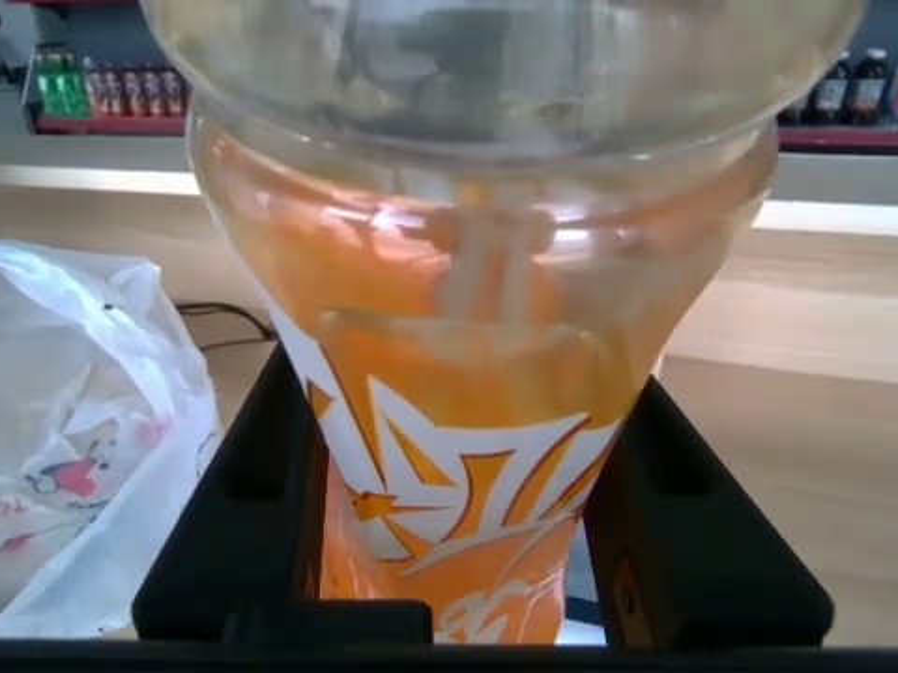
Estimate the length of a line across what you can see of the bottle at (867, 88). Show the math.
Real size ≈ 17.5 cm
Opposite edges: (863, 123), (873, 49)
Size in the image = √((873 − 863)² + (123 − 49)²) = 75 px
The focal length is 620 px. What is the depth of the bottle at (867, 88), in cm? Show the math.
Distance = focal length × real size / size in the image = 620 × 17.5 / 75 = 144.7 cm
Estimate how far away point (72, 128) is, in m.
2.02
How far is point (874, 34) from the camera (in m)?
1.58
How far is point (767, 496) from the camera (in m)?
0.39
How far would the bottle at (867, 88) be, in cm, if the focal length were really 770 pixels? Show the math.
Distance = focal length × real size / size in the image = 770 × 17.5 / 75 = 179.7 cm
